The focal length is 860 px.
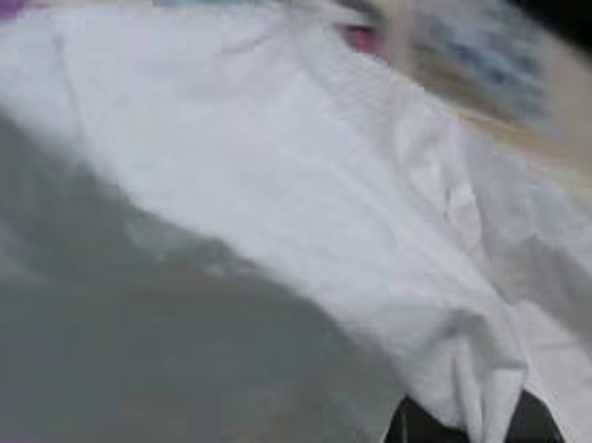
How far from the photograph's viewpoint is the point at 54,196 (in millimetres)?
107

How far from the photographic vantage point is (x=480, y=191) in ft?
0.432

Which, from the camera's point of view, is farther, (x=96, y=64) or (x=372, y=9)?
(x=372, y=9)

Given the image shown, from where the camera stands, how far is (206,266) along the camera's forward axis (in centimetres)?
9.9

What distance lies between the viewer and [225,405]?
122mm

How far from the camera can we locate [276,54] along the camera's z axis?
126 millimetres

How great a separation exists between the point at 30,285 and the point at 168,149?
0.029 m

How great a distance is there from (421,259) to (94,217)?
0.039 meters

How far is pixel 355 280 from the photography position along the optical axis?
9.4cm

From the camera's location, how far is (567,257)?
125 millimetres

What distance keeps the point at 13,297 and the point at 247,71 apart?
0.044m

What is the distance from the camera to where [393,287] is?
3.62 inches

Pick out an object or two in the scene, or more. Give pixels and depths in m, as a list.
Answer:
- crumpled white tissue (245, 236): 0.098 m

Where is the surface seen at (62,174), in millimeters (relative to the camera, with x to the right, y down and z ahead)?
(-27, -5, 105)

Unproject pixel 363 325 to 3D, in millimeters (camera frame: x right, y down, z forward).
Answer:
(7, 11, 89)

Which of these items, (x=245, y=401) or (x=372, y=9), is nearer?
(x=245, y=401)

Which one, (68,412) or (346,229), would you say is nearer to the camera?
(346,229)
